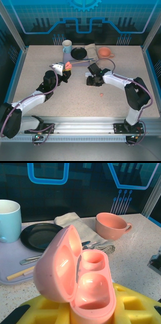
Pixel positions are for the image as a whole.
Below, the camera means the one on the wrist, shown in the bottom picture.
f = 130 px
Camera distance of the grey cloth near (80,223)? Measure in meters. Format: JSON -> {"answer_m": 0.495}
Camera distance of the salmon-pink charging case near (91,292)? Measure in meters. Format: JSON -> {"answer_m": 0.070}
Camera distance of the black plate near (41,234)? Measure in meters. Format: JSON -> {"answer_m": 0.440}
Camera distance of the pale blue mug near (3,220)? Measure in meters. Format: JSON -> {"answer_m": 0.339}
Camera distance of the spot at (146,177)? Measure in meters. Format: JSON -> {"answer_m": 0.629}
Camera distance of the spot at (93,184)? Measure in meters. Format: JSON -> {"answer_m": 0.531}
